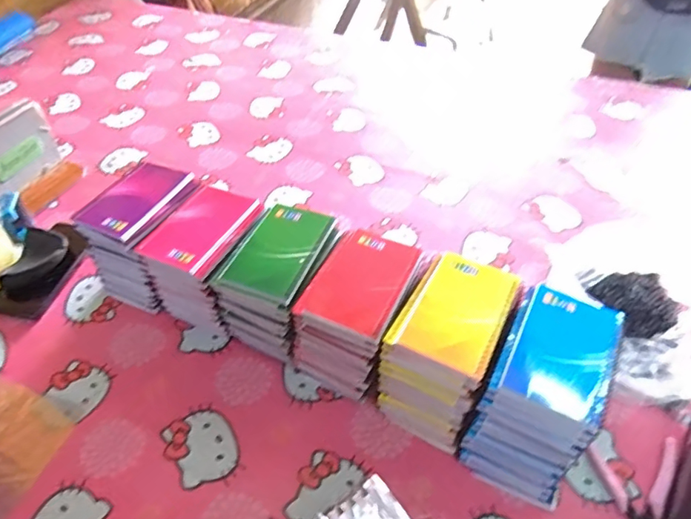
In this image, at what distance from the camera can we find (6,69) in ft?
3.844

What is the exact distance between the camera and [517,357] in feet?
1.494

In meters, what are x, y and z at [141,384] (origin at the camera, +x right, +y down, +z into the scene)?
(-0.241, 0.148, 0.603)

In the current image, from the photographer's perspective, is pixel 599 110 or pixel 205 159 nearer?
pixel 205 159

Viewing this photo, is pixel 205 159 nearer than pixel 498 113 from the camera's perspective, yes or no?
Yes

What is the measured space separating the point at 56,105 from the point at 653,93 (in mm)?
1217

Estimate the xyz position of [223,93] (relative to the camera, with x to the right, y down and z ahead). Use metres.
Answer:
(-0.252, -0.342, 1.053)

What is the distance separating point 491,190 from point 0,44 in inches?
44.66

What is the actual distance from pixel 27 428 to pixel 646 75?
73.49 inches

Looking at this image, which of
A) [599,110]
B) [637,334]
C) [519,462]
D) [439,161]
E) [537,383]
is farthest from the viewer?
[599,110]

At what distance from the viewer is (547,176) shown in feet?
2.826

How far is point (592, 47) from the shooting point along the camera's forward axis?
163.4 cm

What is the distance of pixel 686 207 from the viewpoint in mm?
805

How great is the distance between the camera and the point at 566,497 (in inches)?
20.15

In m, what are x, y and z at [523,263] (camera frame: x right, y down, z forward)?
(0.255, 0.006, 0.729)

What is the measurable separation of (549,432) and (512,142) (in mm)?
637

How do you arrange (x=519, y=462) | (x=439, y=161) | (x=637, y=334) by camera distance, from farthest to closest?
(x=439, y=161) → (x=637, y=334) → (x=519, y=462)

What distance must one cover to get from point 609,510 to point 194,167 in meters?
0.755

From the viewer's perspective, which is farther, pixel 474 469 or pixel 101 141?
pixel 101 141

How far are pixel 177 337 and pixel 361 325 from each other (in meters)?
0.271

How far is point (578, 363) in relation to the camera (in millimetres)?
449

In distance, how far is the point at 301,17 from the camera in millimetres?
2579

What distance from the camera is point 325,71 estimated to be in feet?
3.633
